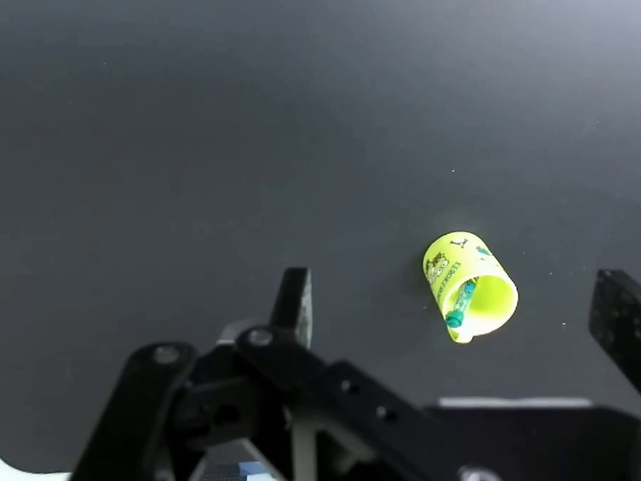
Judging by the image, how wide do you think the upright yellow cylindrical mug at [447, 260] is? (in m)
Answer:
0.082 meters
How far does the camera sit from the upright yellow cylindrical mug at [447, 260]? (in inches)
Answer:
23.8 inches
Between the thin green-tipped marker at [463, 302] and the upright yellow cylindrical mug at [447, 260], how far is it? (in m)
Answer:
0.050 meters
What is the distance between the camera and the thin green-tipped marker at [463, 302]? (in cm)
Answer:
58.8 centimeters
